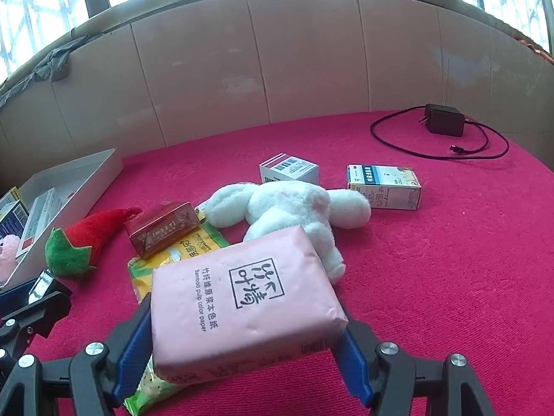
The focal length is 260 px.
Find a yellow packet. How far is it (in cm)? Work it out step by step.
Position in the image: (206, 239)
Opposite edges: (132, 282), (216, 229)
Size in the image = sqrt((216 - 132)^2 + (282 - 229)^2) = 99 px
True size ≈ 7.2 cm
Depth = focal length * true size / size in the image = 260 * 7.2 / 99 = 18.9 cm
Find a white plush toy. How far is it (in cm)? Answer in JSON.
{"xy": [271, 206], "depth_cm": 16.9}
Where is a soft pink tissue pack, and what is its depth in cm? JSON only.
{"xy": [257, 303], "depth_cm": 8.7}
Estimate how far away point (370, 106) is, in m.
0.414
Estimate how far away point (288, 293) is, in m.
0.088
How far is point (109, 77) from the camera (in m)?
0.365
